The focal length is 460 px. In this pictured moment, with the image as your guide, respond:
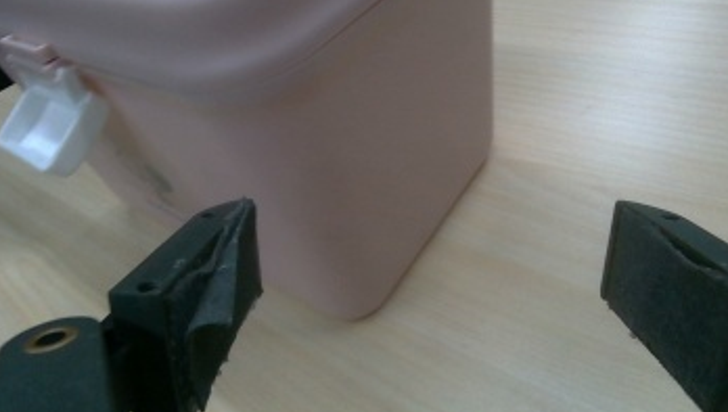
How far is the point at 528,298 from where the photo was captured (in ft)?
0.649

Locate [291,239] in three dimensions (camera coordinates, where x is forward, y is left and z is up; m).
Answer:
(0.179, 0.028, -0.013)

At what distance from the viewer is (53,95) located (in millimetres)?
177

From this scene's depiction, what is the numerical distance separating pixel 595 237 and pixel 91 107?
0.222 m

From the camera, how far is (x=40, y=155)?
0.177 meters

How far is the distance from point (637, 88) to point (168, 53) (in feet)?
0.913

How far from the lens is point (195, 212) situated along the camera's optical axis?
8.95 inches

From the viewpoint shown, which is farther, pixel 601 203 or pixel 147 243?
pixel 147 243

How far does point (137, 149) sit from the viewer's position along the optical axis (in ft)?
0.672

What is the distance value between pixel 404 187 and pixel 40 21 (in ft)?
0.466

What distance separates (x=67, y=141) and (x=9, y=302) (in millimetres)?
153

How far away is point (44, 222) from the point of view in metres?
0.313

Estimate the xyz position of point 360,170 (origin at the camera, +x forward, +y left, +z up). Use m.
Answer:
(0.168, 0.001, 0.013)

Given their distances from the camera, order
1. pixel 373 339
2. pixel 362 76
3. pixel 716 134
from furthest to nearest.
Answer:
1. pixel 716 134
2. pixel 373 339
3. pixel 362 76

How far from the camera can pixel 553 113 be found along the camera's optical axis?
279mm

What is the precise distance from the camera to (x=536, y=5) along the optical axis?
384 millimetres

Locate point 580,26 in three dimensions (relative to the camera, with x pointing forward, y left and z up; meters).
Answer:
(0.345, -0.171, 0.142)

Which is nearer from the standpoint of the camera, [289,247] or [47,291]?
[289,247]

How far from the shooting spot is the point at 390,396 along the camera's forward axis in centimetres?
18.3

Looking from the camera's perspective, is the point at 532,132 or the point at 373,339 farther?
the point at 532,132

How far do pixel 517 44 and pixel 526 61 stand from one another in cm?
2.6

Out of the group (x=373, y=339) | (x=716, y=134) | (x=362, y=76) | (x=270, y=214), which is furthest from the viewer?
(x=716, y=134)

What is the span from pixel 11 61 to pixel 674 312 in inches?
8.81
